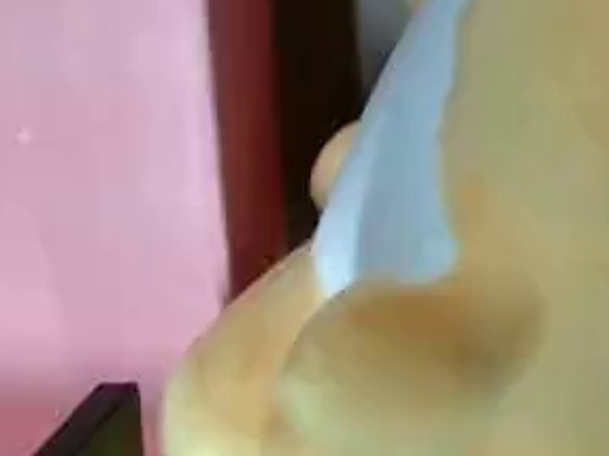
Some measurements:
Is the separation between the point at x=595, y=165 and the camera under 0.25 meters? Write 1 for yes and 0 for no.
1
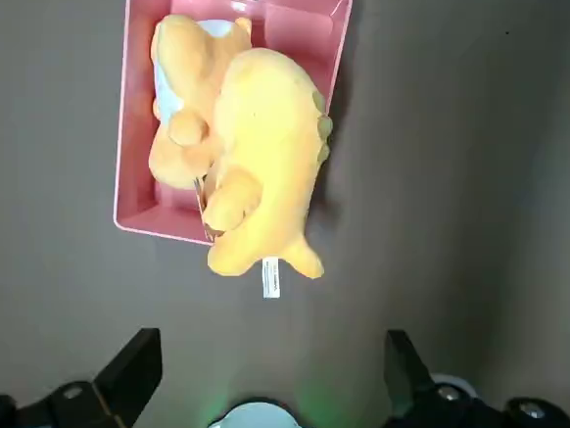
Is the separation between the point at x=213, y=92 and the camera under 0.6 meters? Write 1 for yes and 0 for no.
1
